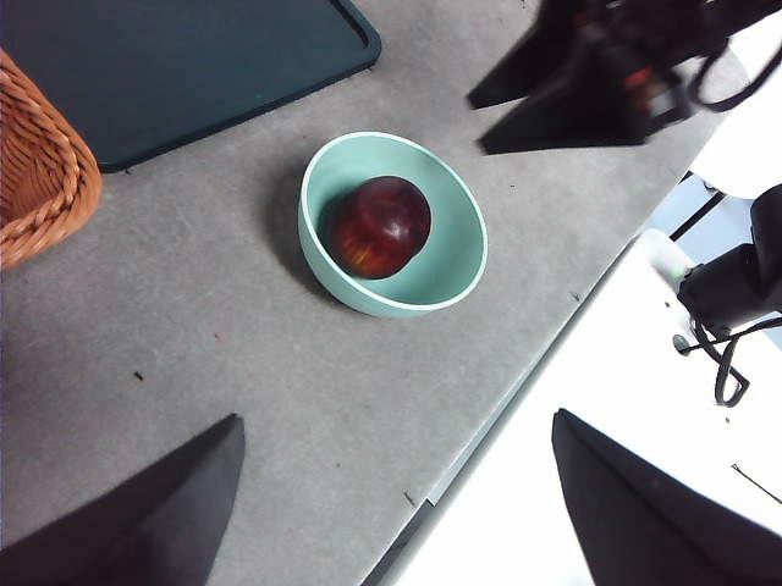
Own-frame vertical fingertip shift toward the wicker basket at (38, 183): up
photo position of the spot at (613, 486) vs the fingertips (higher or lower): lower
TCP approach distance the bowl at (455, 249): 248 millimetres
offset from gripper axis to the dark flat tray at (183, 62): left: 143 millimetres, then up: 85 millimetres
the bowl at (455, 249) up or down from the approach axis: down
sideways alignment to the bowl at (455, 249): right: 35 millimetres
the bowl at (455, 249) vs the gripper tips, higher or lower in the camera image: higher
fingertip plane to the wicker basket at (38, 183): 153 millimetres
